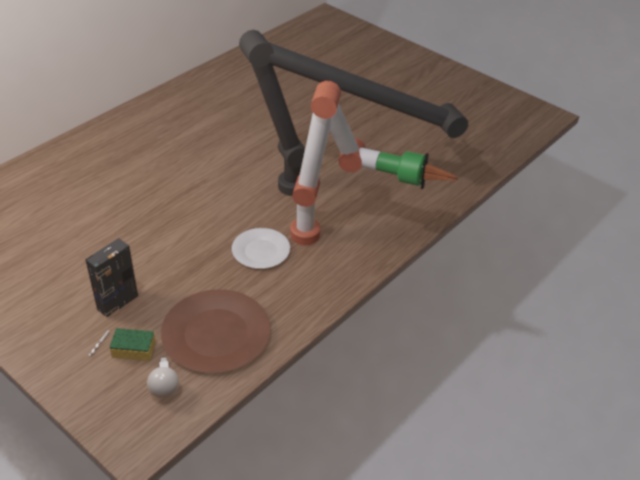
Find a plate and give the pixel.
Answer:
(260, 248)

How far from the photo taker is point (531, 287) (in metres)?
2.888

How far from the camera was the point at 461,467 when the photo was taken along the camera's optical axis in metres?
2.349

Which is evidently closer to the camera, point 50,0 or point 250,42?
point 250,42

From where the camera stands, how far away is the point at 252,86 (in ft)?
8.620

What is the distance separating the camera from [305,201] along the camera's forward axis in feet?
6.535

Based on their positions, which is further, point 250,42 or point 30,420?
point 30,420

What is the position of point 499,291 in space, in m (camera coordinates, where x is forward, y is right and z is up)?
(2.868, 0.636, -0.182)

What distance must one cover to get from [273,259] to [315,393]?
2.157 ft

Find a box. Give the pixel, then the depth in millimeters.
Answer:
(112,277), 1832 millimeters

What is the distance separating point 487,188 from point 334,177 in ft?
1.418

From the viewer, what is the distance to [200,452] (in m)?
2.358

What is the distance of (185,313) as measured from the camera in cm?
189.3

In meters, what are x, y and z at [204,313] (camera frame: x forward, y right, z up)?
(1.903, -0.271, -0.173)

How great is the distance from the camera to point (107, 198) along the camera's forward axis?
2.200 meters

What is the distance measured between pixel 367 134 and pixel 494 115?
42.3cm

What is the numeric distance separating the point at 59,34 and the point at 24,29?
111 millimetres

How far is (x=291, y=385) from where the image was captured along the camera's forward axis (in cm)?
254.2

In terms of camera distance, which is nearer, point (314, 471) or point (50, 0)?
point (50, 0)
